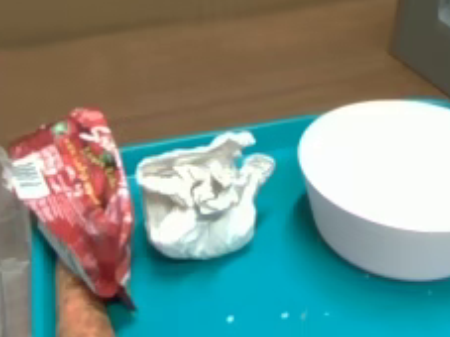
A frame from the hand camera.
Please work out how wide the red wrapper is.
About 0.047 m.
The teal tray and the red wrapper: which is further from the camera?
The red wrapper.
